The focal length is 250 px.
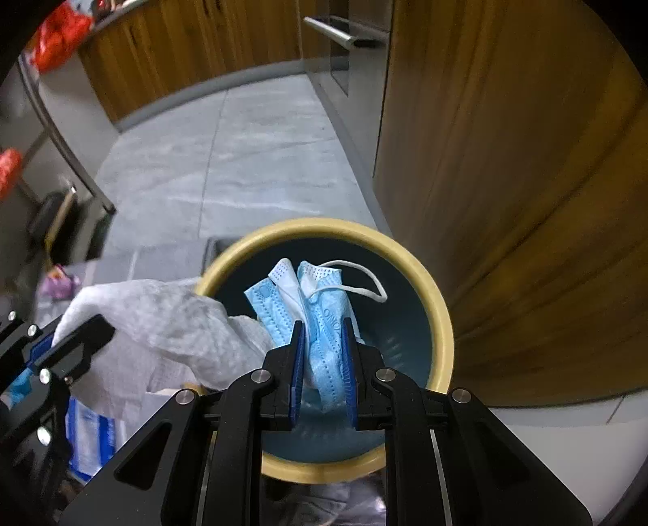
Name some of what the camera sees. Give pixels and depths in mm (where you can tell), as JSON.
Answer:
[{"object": "crumpled blue face mask", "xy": [276, 304], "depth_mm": 145}, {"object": "purple wrapper", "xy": [61, 283]}, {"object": "white paper towel", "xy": [170, 320], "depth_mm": 93}, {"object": "blue-and-white packet", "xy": [93, 437]}]

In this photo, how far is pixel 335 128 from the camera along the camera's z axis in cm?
75.1

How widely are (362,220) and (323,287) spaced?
0.482 metres

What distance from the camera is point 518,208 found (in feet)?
0.475

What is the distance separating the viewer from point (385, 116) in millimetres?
339

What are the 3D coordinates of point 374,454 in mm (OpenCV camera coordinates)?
(41, 157, 163)

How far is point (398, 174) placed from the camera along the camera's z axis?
36.0cm

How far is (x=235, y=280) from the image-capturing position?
0.260 m

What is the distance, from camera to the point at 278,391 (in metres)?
0.074

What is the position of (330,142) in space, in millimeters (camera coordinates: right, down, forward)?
(16, -410, 743)

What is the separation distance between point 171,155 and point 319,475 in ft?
3.527

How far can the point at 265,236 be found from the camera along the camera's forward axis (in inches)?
10.20

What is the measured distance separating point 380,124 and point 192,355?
426 mm

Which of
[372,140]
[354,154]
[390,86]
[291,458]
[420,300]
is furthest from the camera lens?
[354,154]

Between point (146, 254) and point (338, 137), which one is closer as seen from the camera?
point (146, 254)

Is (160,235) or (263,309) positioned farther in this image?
(160,235)

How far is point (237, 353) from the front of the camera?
0.364ft

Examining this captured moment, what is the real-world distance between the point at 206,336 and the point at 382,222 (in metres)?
0.452
